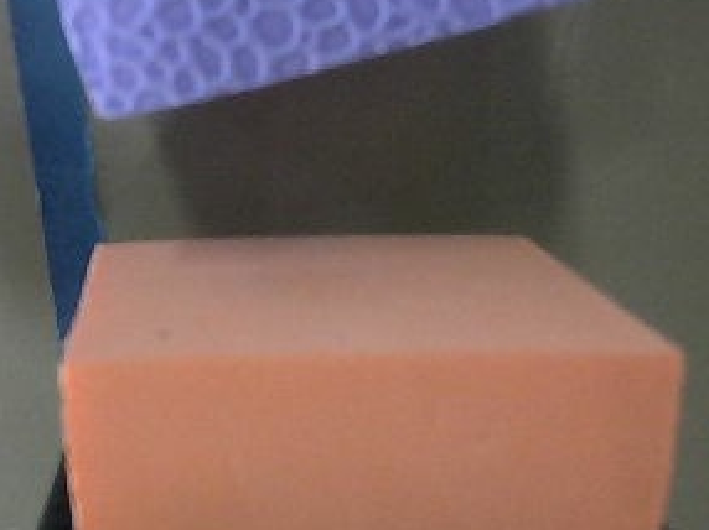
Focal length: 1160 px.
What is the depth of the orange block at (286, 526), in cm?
11.6
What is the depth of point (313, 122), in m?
0.189
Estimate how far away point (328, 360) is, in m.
0.113
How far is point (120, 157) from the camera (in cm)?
18.9
